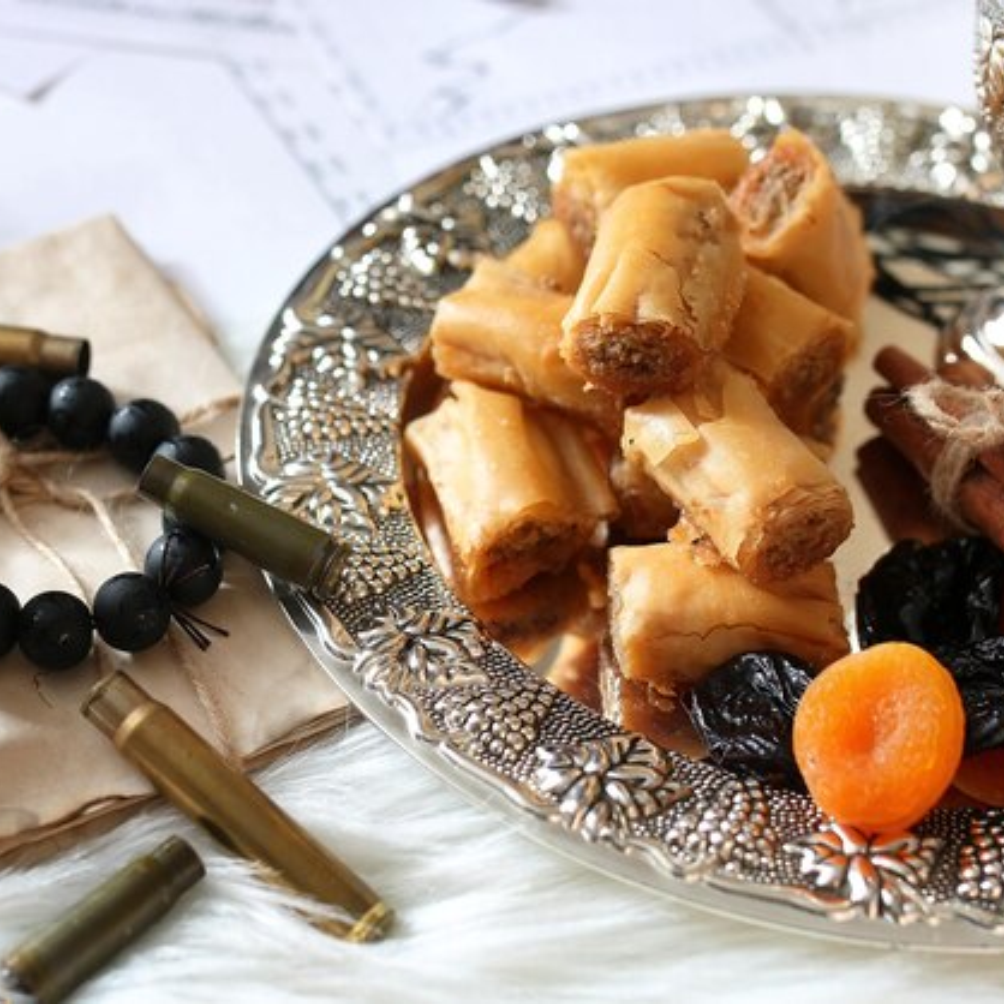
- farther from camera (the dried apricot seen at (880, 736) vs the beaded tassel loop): The beaded tassel loop
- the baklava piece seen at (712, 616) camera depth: 18 in
